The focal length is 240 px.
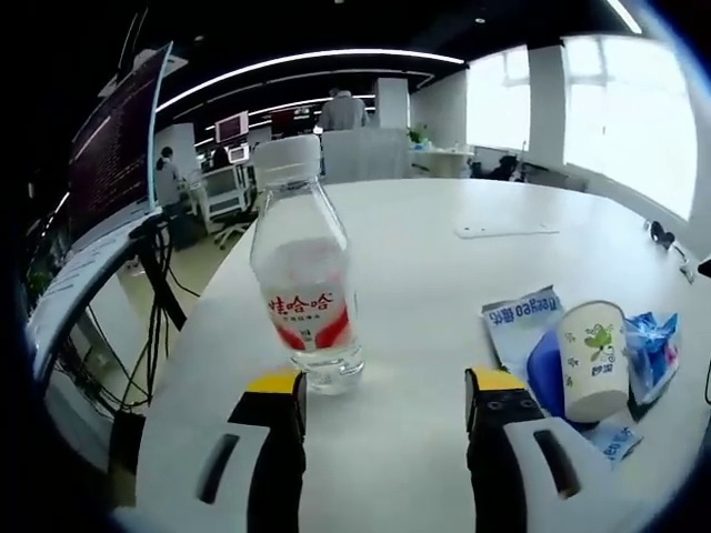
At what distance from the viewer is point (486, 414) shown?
0.211ft

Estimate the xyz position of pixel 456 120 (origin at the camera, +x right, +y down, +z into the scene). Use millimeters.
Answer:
(1568, -3051, 3795)

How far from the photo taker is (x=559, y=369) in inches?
5.88

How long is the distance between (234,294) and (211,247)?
2822 millimetres

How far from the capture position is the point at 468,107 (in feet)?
10.895

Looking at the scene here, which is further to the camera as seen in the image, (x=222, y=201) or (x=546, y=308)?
(x=222, y=201)

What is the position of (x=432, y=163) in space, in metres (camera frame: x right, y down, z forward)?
(1.070, -2.122, 4.134)

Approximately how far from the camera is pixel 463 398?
16.0cm

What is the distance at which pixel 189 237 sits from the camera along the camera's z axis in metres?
2.443

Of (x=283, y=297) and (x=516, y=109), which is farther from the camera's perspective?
(x=516, y=109)

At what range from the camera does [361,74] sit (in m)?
3.890

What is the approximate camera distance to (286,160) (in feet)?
0.293

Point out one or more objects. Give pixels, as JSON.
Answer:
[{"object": "upright water bottle", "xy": [303, 284]}]

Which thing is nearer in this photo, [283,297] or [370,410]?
[283,297]

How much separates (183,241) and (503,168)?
13.554ft

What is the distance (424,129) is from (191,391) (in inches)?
248.65

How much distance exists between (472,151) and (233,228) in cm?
321.5

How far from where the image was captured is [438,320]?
239 millimetres
